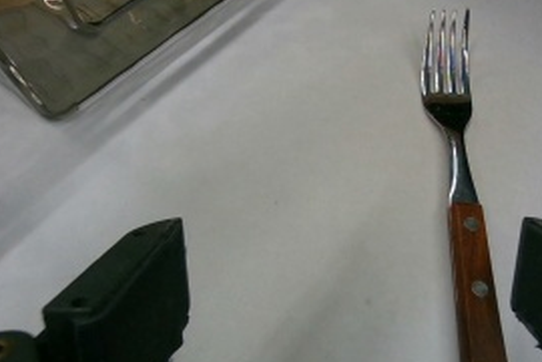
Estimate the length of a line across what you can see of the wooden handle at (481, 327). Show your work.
Real span ≈ 1.5 cm
Opposite edges: (458, 331), (499, 325)
Span in the image = √((499 - 458)² + (331 - 325)²) = 41 px
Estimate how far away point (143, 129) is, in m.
0.202
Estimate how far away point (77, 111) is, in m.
0.205
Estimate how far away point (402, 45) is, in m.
0.232
